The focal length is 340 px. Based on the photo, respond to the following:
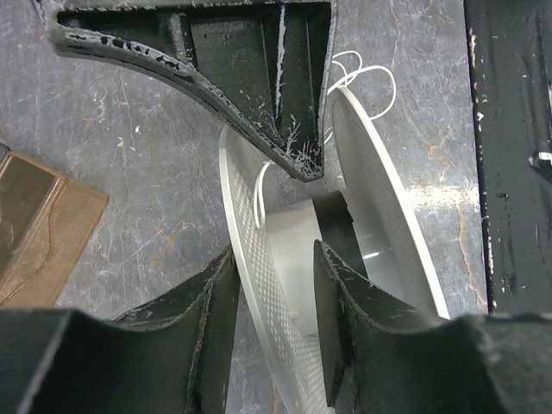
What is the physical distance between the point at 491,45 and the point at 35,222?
0.517 m

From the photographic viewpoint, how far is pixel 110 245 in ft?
1.180

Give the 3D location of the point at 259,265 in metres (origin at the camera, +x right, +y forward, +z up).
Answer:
(-0.010, 0.149, -0.025)

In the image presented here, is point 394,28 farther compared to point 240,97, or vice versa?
point 394,28

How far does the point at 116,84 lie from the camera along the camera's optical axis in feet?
1.315

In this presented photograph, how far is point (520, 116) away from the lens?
0.309 meters

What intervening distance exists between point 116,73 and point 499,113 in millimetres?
420

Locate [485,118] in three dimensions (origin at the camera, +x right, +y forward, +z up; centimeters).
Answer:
(19.2, 31.5, 8.4)

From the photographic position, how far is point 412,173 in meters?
0.318

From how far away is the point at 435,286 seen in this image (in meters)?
0.114

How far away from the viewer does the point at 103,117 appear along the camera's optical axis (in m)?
0.394

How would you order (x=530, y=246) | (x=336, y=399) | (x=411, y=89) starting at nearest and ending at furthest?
(x=336, y=399)
(x=530, y=246)
(x=411, y=89)

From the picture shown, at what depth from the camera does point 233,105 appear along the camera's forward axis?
133mm

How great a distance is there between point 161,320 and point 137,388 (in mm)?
21

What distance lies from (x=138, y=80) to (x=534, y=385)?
446mm

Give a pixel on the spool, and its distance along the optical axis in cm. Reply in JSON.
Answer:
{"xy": [369, 159], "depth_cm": 14.5}

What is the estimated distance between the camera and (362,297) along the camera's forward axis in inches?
3.41

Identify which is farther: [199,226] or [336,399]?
[199,226]
